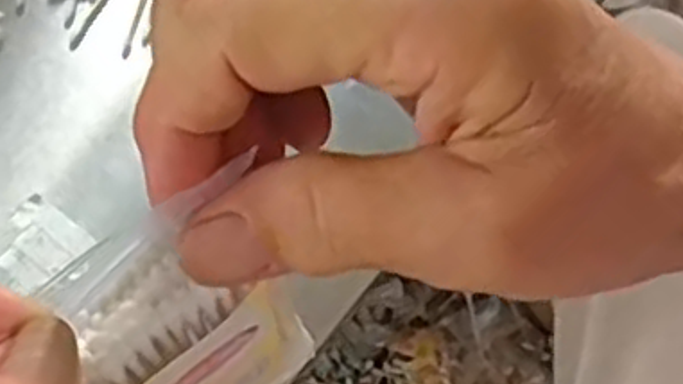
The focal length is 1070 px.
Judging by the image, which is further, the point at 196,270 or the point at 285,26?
the point at 196,270

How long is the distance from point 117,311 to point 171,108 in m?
0.045

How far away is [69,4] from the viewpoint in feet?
1.878

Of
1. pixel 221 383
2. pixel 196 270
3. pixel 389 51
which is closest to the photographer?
pixel 389 51

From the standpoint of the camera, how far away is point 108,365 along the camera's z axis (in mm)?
211

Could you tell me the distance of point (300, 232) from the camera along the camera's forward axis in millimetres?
201

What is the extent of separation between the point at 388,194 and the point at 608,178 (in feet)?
0.132

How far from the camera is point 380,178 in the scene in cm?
19.8

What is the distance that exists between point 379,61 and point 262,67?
0.068 ft

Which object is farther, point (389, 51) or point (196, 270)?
point (196, 270)

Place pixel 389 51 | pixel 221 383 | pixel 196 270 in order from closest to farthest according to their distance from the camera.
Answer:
1. pixel 389 51
2. pixel 196 270
3. pixel 221 383

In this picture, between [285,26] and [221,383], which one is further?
[221,383]

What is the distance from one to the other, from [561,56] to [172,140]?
0.237 ft

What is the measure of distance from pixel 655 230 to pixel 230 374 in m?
0.102

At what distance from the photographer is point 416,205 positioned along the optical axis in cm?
19.5

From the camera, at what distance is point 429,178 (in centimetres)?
19.6

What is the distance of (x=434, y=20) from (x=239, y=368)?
10.5 centimetres

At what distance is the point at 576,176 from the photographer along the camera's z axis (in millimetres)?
194

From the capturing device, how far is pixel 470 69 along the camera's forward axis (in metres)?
0.185

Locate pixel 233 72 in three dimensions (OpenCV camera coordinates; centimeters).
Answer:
(-1.9, -2.1, 19.1)

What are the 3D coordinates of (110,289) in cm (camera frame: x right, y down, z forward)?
(-4.8, 2.0, 21.6)

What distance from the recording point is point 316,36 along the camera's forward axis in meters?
0.187

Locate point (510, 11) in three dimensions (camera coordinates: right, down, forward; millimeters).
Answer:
(28, -30, 184)
